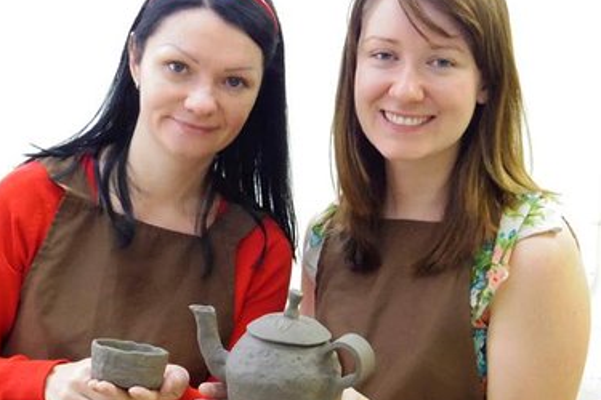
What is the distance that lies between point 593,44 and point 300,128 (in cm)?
98

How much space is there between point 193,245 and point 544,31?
5.97 feet

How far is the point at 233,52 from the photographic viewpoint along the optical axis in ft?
5.05

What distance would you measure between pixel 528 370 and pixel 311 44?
1.96 m

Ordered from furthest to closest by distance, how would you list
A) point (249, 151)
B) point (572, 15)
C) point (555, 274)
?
point (572, 15), point (249, 151), point (555, 274)

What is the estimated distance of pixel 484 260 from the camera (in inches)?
58.5

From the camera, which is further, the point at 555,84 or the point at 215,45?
the point at 555,84

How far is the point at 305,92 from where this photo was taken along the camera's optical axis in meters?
3.23

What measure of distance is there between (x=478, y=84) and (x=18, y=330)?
860mm

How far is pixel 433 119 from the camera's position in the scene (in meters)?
1.46

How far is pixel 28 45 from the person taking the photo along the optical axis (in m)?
3.34

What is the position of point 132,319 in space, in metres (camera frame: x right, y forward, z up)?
(-0.28, 1.58, -0.20)

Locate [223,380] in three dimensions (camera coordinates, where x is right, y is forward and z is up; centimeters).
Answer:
(-10, 126, -24)

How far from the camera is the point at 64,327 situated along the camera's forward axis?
1.57 m

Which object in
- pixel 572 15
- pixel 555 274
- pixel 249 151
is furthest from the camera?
pixel 572 15

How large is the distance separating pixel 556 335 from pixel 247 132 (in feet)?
2.13

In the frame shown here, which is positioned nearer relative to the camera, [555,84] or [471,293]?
[471,293]

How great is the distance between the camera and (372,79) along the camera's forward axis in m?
1.47

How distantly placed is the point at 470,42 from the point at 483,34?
0.07 ft

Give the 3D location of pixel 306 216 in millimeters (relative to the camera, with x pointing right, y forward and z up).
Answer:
(22, 3308, -59)

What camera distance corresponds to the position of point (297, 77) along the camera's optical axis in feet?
10.6

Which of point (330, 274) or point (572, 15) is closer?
point (330, 274)

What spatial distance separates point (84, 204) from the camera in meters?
1.62
